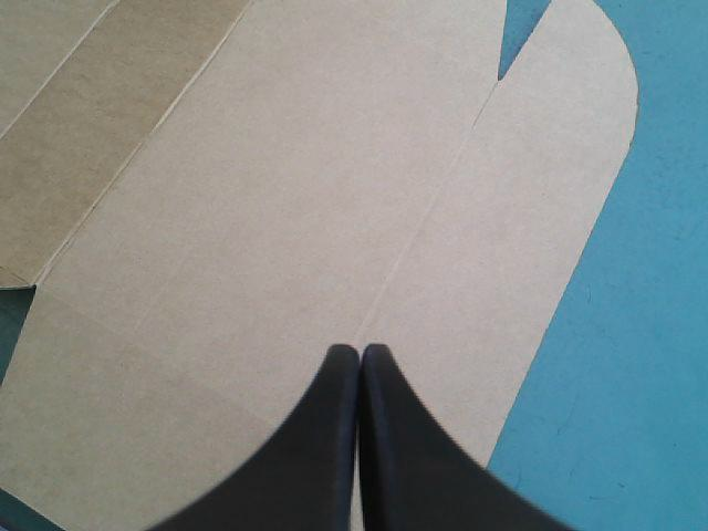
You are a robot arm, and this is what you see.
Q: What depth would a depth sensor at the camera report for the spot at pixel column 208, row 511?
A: 6.2 cm
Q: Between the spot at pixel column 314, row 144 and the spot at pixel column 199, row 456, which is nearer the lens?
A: The spot at pixel column 199, row 456
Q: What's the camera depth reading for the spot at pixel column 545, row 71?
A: 39.5 cm
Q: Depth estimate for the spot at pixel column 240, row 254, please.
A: 34.7 cm
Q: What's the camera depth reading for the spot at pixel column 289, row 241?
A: 35.0 cm
